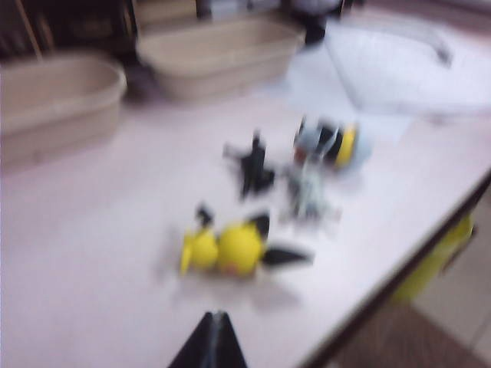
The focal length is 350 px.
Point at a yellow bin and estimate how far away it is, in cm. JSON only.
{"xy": [457, 235], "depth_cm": 83.8}
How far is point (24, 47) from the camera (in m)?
0.330
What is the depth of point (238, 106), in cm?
38.0
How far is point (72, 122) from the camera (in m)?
0.282
